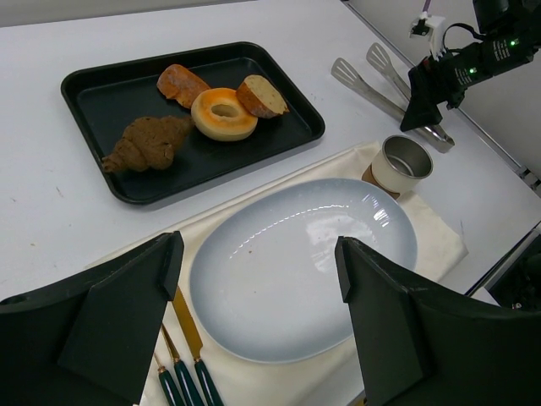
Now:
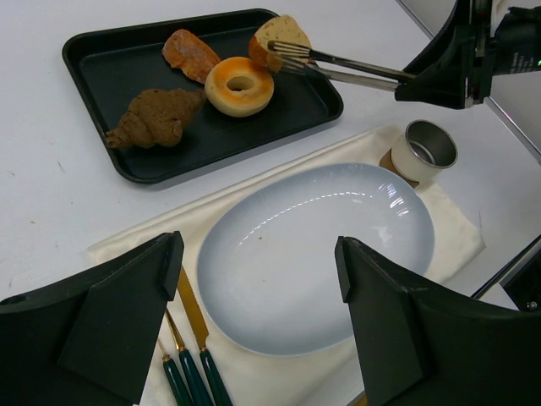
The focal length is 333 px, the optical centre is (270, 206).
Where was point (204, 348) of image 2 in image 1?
[198, 359]
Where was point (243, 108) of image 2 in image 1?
[228, 133]
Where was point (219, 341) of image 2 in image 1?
[213, 351]
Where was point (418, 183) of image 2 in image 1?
[398, 194]
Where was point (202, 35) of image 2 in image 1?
[192, 67]
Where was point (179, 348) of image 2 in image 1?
[174, 359]
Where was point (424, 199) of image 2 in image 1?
[406, 209]
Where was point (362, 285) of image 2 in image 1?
on the gripper
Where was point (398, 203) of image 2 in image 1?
[381, 214]
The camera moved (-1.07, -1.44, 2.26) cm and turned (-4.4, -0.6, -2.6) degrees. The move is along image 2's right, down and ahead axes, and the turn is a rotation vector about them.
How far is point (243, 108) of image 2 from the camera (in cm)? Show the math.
In image 1: (228, 133)
Lens distortion: small
With the camera's turn undone = (228, 133) rotated by (4.4, 0.6, 2.6) degrees = (235, 104)
Parallax in x = 235 - 243 = -8 px, too small to triangulate
Depth ≈ 43.5 cm
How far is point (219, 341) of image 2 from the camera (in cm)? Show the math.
In image 1: (213, 351)
Lens distortion: small
With the camera's turn undone = (213, 351) rotated by (4.4, 0.6, 2.6) degrees = (212, 319)
Parallax in y = 319 - 341 = -22 px
Pixels from centre = 319 - 206 = 113 px
Depth = (focal length × move down - pixels from centre × move ahead) / parallax = (333 × (-1.44) - 113 × 2.26) / (-22) = (-479.52 - 255.38) / (-22) = -734.9 / (-22) = 33.4 cm
